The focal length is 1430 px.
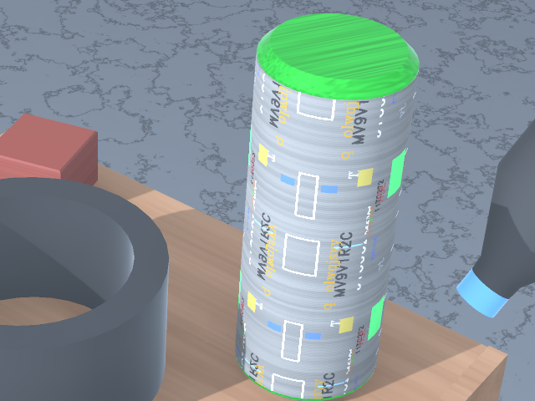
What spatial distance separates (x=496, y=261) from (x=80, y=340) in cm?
46.1

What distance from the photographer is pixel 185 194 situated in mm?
2656

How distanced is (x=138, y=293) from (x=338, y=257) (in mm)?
69

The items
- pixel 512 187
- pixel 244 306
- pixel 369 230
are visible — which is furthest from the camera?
pixel 512 187

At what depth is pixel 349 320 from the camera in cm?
49.4

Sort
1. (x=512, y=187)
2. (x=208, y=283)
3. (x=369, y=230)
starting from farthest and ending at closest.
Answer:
(x=512, y=187)
(x=208, y=283)
(x=369, y=230)

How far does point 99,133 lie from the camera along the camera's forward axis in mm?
2812

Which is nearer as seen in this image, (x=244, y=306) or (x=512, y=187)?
(x=244, y=306)

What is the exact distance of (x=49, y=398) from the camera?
0.471 m

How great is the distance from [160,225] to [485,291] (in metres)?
0.340

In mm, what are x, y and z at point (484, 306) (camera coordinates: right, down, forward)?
(135, 66, 888)

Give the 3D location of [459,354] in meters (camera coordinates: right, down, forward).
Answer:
(0.073, 0.059, 0.545)

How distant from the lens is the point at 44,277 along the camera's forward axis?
55.1cm

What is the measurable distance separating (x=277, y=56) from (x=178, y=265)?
5.99 inches

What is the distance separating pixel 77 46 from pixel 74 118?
301 mm

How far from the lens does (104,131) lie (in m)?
2.818

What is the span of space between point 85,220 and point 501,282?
0.413 meters

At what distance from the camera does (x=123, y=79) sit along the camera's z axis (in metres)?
2.993

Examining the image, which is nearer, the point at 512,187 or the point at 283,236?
the point at 283,236

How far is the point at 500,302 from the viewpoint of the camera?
890 millimetres

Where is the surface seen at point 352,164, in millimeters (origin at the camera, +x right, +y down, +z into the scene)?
(27, -12, 456)

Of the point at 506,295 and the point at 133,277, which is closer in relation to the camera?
the point at 133,277

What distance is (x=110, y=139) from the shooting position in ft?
9.168
